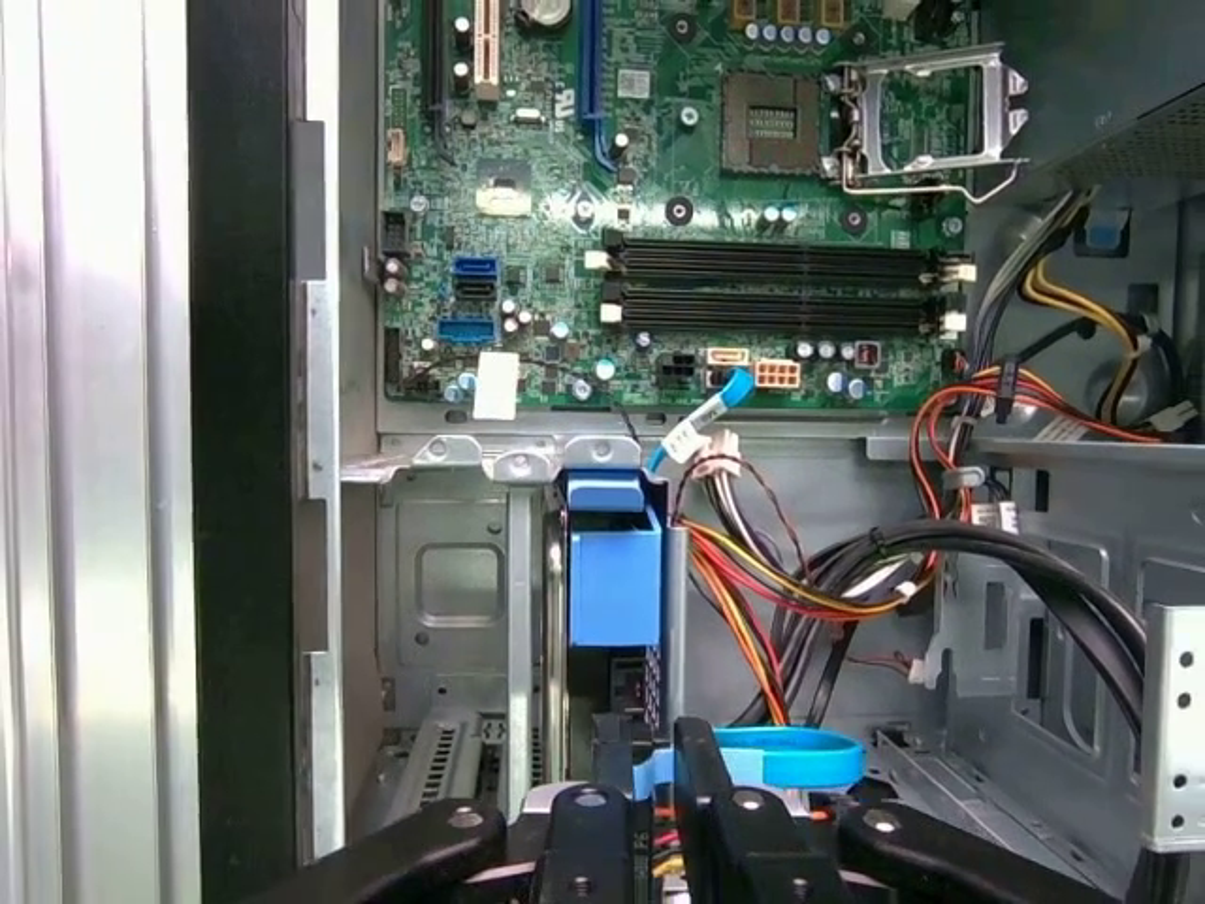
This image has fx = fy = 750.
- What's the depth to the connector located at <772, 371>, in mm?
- About 303 millimeters.
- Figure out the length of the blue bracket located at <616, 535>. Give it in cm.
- About 4.0 centimeters.
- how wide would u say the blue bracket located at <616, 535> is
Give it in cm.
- About 2.1 centimeters.
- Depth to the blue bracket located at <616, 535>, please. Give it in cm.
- About 16.7 centimeters.
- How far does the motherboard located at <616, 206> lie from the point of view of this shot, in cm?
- About 30.2 centimeters.
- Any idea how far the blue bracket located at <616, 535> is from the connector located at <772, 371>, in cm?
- About 16.0 centimeters.
